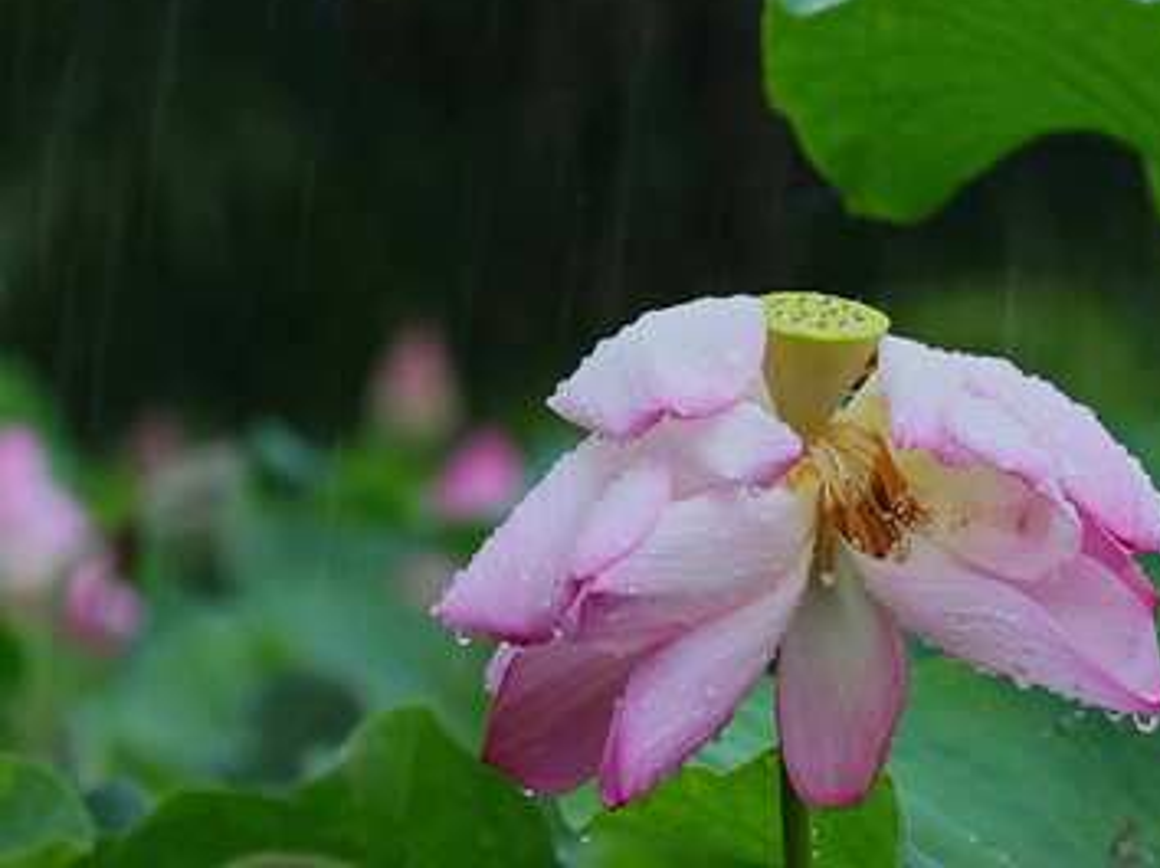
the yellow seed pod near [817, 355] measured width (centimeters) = 3
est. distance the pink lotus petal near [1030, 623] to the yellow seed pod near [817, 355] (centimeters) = 9
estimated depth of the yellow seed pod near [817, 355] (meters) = 1.56
